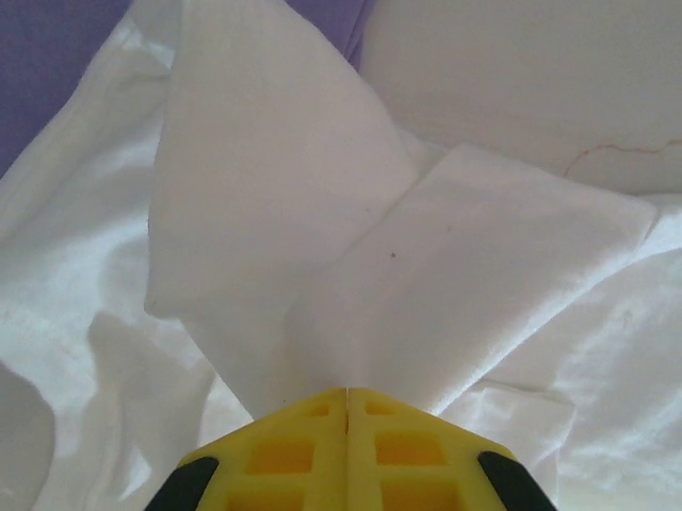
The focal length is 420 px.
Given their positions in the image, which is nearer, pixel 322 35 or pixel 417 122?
pixel 322 35

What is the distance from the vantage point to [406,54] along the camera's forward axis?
18.1cm

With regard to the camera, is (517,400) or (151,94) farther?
(517,400)

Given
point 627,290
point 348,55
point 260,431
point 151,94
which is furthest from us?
point 627,290

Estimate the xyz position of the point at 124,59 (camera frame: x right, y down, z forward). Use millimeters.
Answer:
(-76, -69, 146)

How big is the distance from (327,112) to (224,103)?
39 millimetres

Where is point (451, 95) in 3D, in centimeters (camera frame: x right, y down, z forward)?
(4.9, -7.1, 18.6)

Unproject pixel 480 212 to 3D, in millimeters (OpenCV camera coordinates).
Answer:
(59, -18, 180)

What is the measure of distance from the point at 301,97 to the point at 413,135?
2.14 inches

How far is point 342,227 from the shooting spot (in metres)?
0.170

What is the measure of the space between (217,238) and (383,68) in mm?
102

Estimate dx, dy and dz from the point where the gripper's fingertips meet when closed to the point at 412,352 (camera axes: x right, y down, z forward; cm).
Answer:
(2.4, 0.0, 5.4)

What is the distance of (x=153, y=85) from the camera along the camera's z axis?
0.151 metres

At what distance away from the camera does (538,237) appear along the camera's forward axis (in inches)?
7.01

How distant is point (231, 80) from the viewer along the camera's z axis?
15.2cm

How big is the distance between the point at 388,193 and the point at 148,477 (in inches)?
6.95

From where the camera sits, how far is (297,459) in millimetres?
72

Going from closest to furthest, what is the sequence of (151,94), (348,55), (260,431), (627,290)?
(260,431) < (151,94) < (348,55) < (627,290)

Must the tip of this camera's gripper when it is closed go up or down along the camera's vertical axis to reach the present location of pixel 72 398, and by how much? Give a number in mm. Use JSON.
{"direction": "down", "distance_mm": 30}

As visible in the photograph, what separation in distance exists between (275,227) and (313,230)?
1.5 cm

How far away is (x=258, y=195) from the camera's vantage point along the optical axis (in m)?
0.159

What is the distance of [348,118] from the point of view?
0.166 m

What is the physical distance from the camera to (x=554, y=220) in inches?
7.16

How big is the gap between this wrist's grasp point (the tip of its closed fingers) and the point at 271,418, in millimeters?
23

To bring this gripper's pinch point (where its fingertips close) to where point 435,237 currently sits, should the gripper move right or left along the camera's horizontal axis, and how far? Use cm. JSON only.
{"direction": "right", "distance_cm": 3.8}

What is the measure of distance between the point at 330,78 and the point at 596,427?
0.729 feet

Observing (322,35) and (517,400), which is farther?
(517,400)
